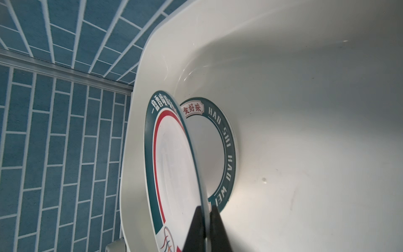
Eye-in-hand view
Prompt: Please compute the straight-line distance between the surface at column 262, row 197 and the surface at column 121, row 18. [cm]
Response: 32.8

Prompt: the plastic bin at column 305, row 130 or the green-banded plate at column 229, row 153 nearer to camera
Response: plastic bin

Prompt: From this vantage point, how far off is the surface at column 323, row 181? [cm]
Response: 12.8

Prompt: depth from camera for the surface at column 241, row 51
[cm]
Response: 19.2

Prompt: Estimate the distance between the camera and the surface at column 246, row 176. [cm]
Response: 18.2

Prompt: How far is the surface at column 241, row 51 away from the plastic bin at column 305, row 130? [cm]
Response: 12.3

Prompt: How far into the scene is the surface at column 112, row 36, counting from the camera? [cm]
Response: 28.6

